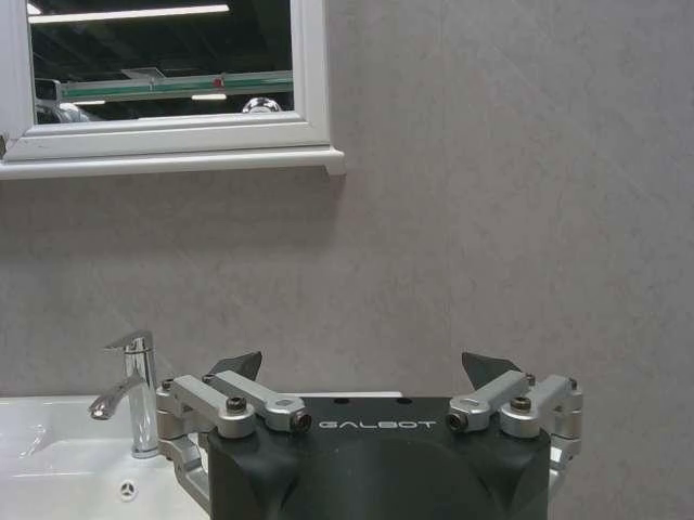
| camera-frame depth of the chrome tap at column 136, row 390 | 0.632 metres. |
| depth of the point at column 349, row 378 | 0.708 metres. |
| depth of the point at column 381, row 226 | 0.696 metres. |
